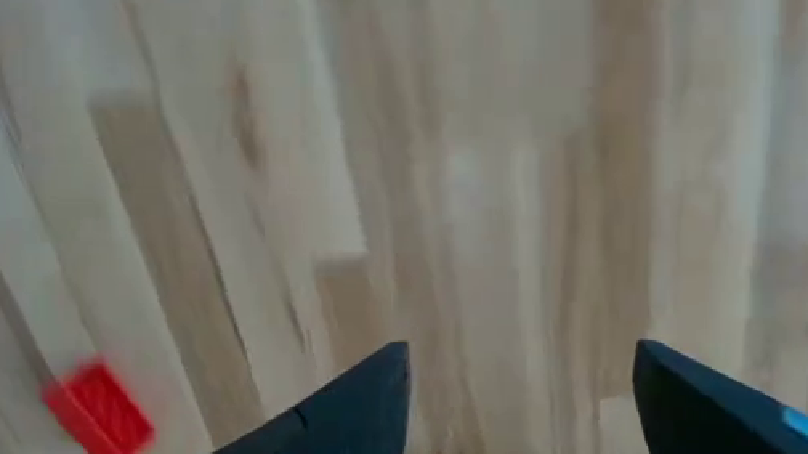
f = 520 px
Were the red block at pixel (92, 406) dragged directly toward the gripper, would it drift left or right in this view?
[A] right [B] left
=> A
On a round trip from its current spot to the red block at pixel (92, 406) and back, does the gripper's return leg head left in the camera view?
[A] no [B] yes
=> A
